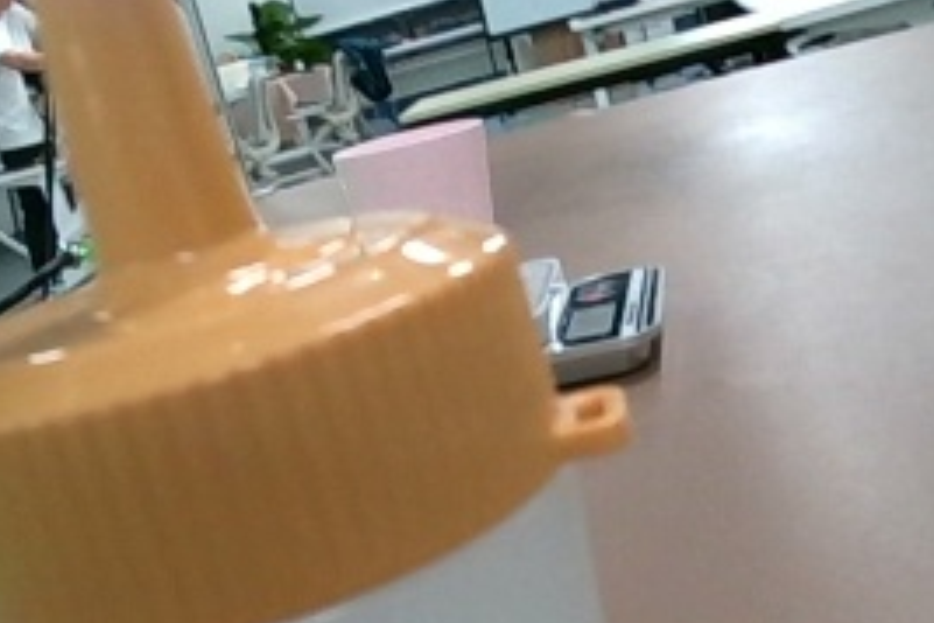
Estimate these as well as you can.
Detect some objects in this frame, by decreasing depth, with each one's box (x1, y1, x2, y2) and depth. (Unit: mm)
- pink cup: [332, 119, 493, 224], 642 mm
- gray calculator: [521, 259, 665, 388], 637 mm

